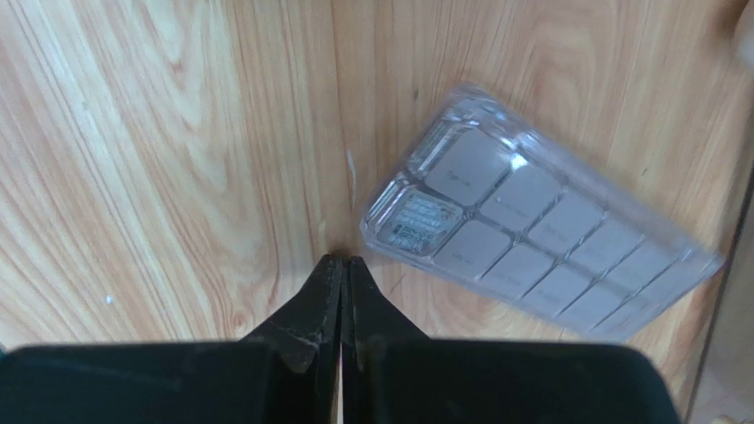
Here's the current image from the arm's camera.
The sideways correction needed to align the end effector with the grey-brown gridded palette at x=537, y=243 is 2.4 inches right.
